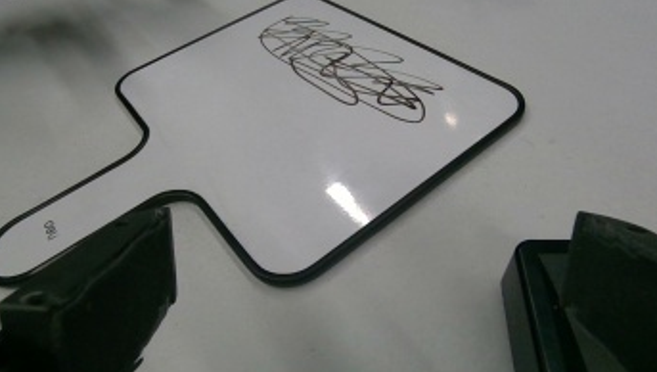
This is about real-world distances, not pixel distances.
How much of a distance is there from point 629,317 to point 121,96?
277mm

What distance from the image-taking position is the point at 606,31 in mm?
243

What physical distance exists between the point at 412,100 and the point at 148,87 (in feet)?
0.548

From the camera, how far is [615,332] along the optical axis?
0.252 feet

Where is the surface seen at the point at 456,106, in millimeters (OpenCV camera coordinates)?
(65, -40, 212)

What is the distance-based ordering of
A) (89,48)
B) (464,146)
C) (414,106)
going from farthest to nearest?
(89,48)
(414,106)
(464,146)

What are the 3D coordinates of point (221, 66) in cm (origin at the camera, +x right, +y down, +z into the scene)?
(-6.9, -7.7, 26.9)

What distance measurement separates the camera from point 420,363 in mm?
138

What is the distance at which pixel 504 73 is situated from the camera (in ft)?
0.750

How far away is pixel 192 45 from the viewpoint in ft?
0.962

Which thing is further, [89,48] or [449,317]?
[89,48]

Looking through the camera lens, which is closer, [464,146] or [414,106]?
[464,146]

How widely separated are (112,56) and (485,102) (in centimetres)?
26.0

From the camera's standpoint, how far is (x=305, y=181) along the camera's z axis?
0.194 metres

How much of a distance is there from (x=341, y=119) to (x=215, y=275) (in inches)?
3.97

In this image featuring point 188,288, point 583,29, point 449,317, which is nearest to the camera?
point 449,317

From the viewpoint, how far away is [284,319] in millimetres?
154

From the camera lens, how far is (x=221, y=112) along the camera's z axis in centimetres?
23.8

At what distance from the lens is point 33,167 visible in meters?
0.232

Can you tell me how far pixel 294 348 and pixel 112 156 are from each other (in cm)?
15.5

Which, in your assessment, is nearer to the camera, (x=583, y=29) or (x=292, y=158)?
(x=292, y=158)

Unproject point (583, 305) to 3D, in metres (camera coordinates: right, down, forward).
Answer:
(0.052, 0.024, 0.085)

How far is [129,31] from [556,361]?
0.349m
